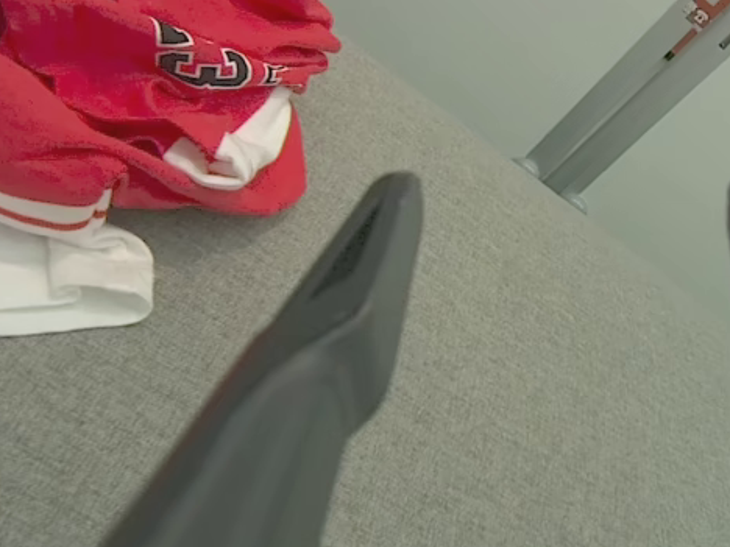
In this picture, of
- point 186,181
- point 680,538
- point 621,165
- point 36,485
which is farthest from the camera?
point 621,165

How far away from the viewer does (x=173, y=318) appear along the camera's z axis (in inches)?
10.40

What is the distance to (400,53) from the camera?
2.485 feet

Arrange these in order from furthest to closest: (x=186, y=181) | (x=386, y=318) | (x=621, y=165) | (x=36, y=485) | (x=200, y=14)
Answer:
(x=621, y=165)
(x=200, y=14)
(x=186, y=181)
(x=36, y=485)
(x=386, y=318)

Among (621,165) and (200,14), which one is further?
(621,165)

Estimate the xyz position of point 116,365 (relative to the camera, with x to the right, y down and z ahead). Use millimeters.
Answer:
(-69, 25, 246)

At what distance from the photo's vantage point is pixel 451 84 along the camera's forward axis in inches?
30.07

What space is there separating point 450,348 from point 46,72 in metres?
0.175

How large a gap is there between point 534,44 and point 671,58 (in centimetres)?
13.9

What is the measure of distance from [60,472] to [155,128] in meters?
0.100

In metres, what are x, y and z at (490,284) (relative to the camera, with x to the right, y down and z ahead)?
(0.060, 0.006, 0.367)

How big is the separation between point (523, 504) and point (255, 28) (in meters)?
0.205

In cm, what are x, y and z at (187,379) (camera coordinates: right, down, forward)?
(-5.1, 3.1, 25.4)

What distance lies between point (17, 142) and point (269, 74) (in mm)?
93

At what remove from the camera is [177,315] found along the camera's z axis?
0.265 m

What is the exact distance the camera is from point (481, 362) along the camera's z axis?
32.8cm

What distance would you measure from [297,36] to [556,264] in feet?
0.636

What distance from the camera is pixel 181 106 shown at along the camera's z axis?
0.910 feet

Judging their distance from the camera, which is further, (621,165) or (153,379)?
(621,165)

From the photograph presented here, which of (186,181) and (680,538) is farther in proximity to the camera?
(680,538)

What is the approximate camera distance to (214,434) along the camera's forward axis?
0.076 metres

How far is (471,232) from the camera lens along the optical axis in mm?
386

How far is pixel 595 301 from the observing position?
1.366 ft
